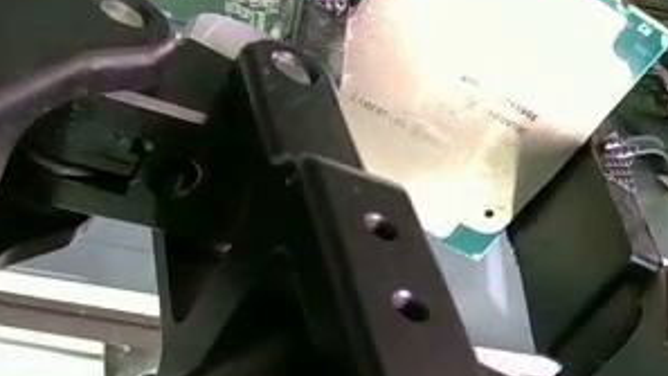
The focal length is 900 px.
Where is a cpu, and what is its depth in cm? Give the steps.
Position in the image: (491, 82)
Opposite edges: (353, 0), (574, 147)
Apparent size = √((574 - 353)² + (147 - 0)²) = 265 px
True size ≈ 4.5 cm
Distance from the camera = focal length × true size / apparent size = 900 × 4.5 / 265 = 15.3 cm
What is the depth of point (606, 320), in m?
0.136
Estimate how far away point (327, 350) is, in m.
0.081
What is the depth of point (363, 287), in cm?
8.2
